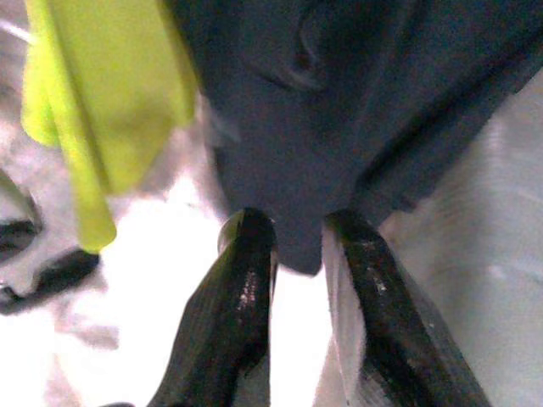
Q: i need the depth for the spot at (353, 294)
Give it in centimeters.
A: 6.5
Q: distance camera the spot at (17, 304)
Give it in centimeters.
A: 60.8
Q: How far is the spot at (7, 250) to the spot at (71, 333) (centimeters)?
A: 33.7
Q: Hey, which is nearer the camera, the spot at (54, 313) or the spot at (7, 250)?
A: spot at (7, 250)
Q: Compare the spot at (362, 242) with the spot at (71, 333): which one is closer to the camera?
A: spot at (362, 242)
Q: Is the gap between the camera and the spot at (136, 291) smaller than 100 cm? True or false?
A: true
